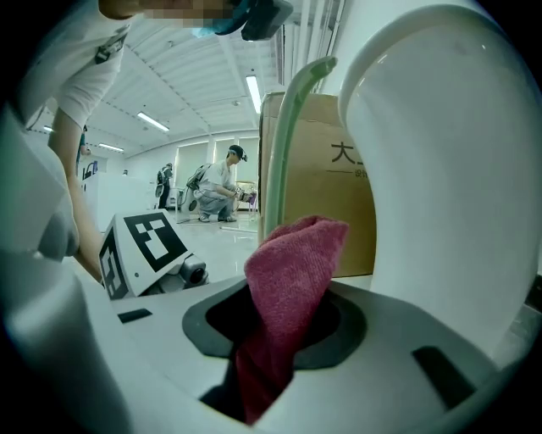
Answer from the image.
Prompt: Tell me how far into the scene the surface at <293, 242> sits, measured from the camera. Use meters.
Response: 0.074

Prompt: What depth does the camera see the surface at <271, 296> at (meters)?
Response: 0.068

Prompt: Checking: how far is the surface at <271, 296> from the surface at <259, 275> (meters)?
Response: 0.014

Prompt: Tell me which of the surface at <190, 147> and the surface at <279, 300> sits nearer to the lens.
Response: surface at <279, 300>

